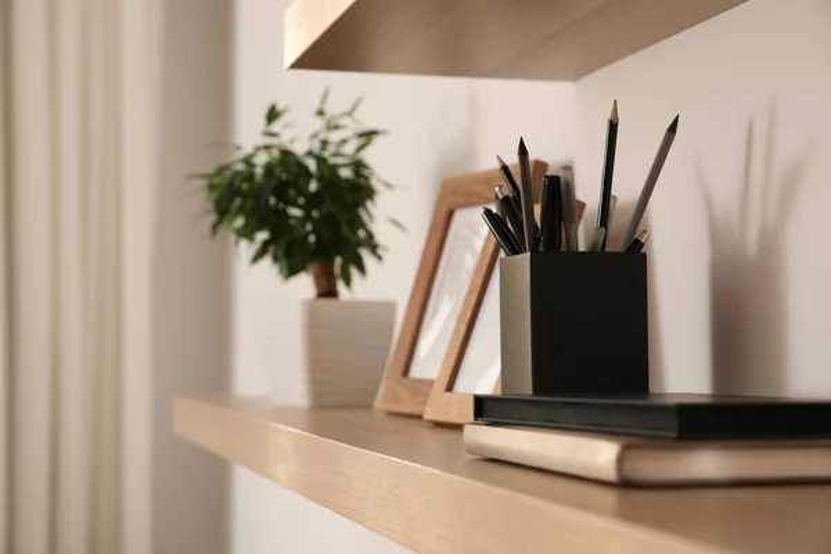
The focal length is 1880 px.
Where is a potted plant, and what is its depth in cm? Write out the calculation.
Pixel: (316, 240)
Edges: (274, 104), (358, 403)
Span in pixels = √((358 - 274)² + (403 - 104)²) = 311 px
True span ≈ 30.5 cm
Distance from the camera = focal length × true span / span in pixels = 1880 × 30.5 / 311 = 184.4 cm
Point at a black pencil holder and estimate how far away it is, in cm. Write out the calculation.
Pixel: (574, 323)
Edges: (502, 320), (647, 327)
Span in pixels = √((647 - 502)² + (327 - 320)²) = 145 px
True span ≈ 9.3 cm
Distance from the camera = focal length × true span / span in pixels = 1880 × 9.3 / 145 = 120.6 cm
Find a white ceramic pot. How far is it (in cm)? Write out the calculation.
Pixel: (344, 352)
Edges: (322, 406), (364, 301)
Span in pixels = √((364 - 322)² + (406 - 301)²) = 113 px
True span ≈ 10.9 cm
Distance from the camera = focal length × true span / span in pixels = 1880 × 10.9 / 113 = 181.3 cm
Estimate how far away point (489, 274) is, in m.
1.522
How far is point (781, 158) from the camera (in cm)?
118.9
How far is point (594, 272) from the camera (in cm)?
119.9
